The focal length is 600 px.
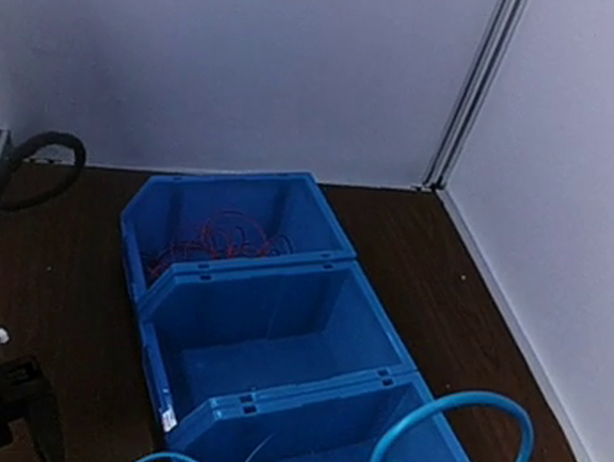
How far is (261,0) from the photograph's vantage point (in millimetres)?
785

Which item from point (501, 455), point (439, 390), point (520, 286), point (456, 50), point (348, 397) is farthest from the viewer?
point (456, 50)

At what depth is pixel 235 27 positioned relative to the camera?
2.639 ft

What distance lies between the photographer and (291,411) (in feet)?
1.675

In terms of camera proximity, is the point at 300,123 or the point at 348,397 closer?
the point at 348,397

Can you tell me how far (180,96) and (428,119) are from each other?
411mm

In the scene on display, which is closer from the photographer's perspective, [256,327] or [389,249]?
[256,327]

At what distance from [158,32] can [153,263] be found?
1.038 feet

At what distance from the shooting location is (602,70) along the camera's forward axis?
676 mm

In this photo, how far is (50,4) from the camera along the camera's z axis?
0.724m

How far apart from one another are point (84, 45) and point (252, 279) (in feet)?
1.413

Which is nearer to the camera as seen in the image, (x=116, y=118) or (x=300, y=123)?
(x=116, y=118)

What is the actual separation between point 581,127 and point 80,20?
687 mm

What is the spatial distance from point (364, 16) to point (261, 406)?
57.7cm

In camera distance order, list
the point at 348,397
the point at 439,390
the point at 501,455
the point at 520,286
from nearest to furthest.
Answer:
the point at 348,397 < the point at 501,455 < the point at 439,390 < the point at 520,286

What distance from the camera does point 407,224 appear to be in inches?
36.54

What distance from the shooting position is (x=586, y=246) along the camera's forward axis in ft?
2.321

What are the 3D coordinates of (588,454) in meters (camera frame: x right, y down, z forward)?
(0.343, 0.287, 0.664)

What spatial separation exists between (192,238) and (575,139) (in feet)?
1.680

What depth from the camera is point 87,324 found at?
2.112ft

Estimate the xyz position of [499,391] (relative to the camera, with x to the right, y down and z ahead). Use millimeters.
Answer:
(237, 205, 712)

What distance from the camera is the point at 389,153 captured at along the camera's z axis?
40.07 inches

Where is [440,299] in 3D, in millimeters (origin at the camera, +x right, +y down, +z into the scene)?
(184, 96, 818)
